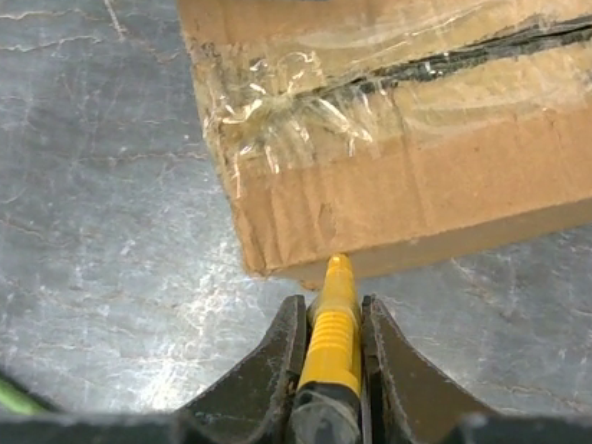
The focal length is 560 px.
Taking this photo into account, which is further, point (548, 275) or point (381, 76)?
point (548, 275)

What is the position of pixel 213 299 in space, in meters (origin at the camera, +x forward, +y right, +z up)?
(0.327, -0.047, -0.045)

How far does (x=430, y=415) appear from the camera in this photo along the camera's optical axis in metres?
0.073

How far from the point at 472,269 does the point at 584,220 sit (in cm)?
6.8

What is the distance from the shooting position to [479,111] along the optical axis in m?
0.183

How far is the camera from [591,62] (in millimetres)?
176

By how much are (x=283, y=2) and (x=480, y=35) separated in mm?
69

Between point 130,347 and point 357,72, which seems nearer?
point 357,72

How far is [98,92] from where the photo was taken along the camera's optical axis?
0.356m

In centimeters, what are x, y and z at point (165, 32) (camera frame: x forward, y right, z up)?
(35.5, -7.9, 11.6)

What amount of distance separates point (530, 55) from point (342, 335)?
0.124 m

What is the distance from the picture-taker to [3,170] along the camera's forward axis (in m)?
0.358

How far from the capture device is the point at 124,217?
34.2 cm

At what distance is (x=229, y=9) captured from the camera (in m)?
0.203

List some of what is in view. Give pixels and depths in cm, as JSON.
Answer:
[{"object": "yellow cutter", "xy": [334, 322], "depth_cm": 11.8}]

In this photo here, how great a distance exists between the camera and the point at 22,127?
1.183ft

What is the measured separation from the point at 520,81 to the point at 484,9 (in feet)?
0.091

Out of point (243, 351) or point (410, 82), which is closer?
point (410, 82)
